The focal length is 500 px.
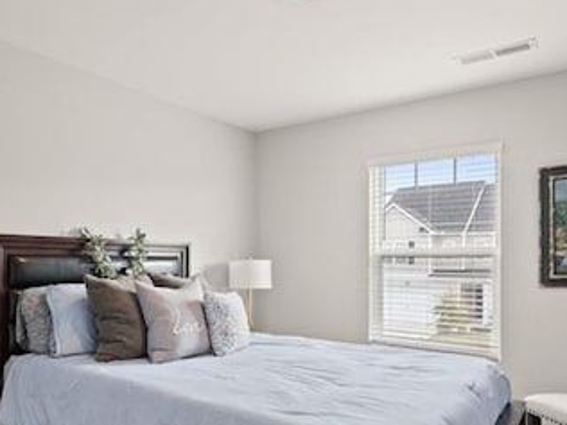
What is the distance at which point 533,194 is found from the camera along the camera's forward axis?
3817 mm

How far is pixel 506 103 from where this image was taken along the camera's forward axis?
12.9 ft

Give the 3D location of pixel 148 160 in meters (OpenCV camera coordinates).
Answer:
(-1.03, -0.39, 3.69)

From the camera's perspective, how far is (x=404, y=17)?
2.82 meters

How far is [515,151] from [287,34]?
1904mm

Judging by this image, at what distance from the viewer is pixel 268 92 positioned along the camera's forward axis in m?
3.85

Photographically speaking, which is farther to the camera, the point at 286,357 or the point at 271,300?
the point at 271,300

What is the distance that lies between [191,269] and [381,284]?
5.09ft

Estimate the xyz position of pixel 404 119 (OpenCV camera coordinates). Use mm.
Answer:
(900, -717, 4295)

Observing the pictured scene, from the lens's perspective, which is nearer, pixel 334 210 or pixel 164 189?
pixel 164 189

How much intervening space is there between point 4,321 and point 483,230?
10.9 feet

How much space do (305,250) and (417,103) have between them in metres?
1.48

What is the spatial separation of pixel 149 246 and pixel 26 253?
1.00 meters

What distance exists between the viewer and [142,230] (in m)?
3.57

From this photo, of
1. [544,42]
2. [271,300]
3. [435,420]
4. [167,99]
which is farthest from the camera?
[271,300]

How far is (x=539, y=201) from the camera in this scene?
12.4ft

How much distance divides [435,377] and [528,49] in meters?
2.08

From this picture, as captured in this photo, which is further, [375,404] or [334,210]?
[334,210]

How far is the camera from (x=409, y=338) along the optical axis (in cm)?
416

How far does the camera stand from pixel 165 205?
3.83m

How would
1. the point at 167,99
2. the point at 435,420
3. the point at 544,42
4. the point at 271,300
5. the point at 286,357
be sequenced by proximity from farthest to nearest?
the point at 271,300
the point at 167,99
the point at 544,42
the point at 286,357
the point at 435,420

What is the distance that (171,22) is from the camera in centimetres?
266

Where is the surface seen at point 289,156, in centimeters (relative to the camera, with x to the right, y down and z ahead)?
(2, -50, 478)
